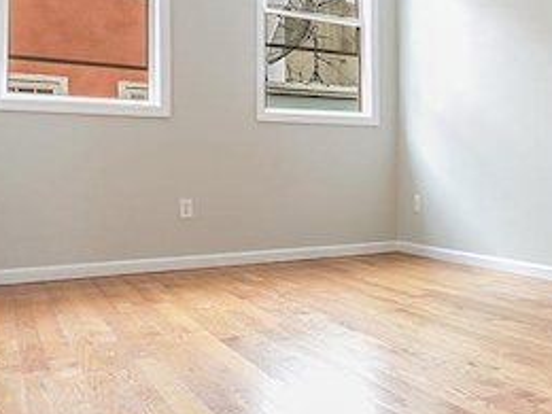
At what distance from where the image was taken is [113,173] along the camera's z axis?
3960mm

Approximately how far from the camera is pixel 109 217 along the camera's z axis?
13.0ft

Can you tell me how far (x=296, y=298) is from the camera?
310 cm

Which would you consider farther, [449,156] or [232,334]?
[449,156]

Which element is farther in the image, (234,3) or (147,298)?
(234,3)

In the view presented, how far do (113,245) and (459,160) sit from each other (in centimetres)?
216

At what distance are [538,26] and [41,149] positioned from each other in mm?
2830

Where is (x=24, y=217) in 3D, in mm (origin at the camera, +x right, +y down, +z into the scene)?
(-1301, 45, 3800)

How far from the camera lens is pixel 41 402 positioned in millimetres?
1861

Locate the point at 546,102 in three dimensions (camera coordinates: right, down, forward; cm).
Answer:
(149, -57, 324)

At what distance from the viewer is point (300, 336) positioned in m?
2.40

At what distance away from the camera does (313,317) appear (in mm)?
2691

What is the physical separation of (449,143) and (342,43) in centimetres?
116

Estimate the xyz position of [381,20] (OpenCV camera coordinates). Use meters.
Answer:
(0.79, -1.39, 4.57)

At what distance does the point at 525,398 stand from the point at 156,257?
2792 mm

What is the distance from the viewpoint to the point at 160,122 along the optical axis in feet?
13.3

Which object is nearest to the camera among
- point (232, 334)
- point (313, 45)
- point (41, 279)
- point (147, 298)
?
point (232, 334)

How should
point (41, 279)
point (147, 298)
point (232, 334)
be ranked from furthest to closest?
point (41, 279), point (147, 298), point (232, 334)

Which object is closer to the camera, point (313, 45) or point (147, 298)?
point (147, 298)

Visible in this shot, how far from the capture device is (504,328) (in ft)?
7.70

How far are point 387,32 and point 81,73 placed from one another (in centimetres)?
208

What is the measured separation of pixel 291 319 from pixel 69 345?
805 mm

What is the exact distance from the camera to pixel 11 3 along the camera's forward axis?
3831 mm
